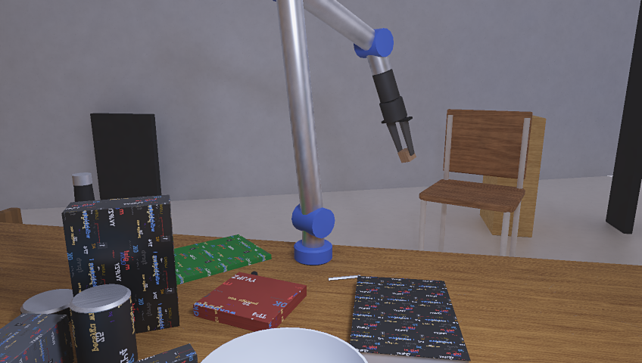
Question: Give me the depth of point (468, 267). Measure in inches. Tell me briefly.
Answer: Depth: 36 inches.

Question: Give me the depth of the book located at (216, 257). Measure in inches. Tell me briefly.
Answer: Depth: 37 inches.

Question: Give me the depth of the box located at (250, 302). Measure in inches. Tell me briefly.
Answer: Depth: 29 inches.

Question: Give me the depth of the can located at (104, 325). Measure in inches. Tell me briefly.
Answer: Depth: 21 inches.

Question: Give me the depth of point (119, 235). Measure in inches. Tell me briefly.
Answer: Depth: 25 inches.

Question: Give me the depth of point (413, 252). Measure in inches. Tell me briefly.
Answer: Depth: 40 inches.

Question: How much more depth does point (447, 191) have than point (257, 324)? Measure in inches. Tell me briefly.
Answer: Roughly 57 inches farther from the camera.

